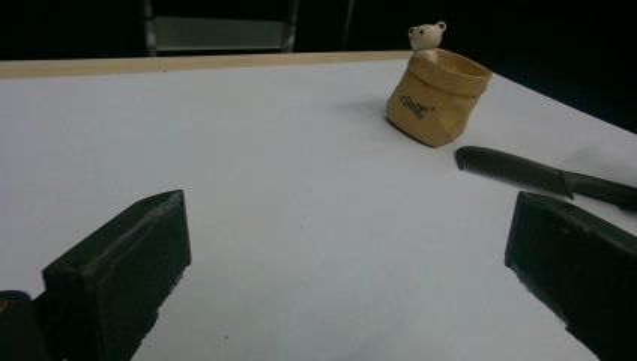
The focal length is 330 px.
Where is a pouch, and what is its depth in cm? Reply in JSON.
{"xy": [437, 97], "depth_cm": 30.4}
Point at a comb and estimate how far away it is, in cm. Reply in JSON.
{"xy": [519, 172], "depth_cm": 32.3}
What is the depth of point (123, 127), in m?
0.26
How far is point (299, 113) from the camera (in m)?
0.33
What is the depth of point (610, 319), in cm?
6.2
